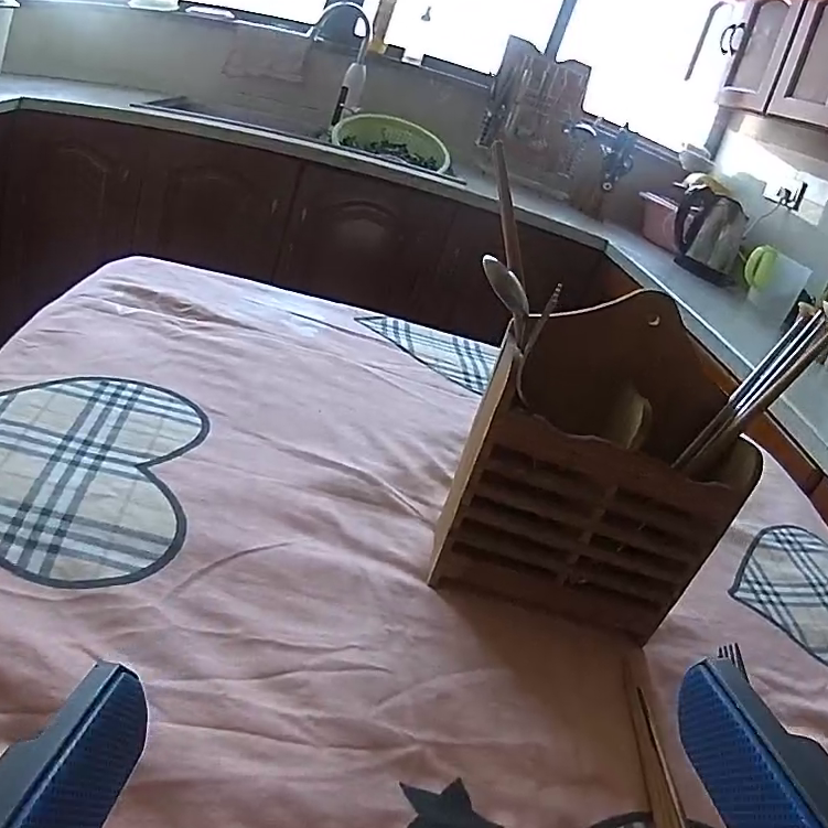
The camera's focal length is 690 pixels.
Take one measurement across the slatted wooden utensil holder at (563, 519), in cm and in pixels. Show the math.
Actual size ≈ 19.3 cm
Opposite edges: (558, 613), (669, 299)
Size in the image = √((669 − 558)² + (613 − 299)²) = 333 px
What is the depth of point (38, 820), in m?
0.069
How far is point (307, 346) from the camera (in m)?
0.601
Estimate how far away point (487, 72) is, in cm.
183.3
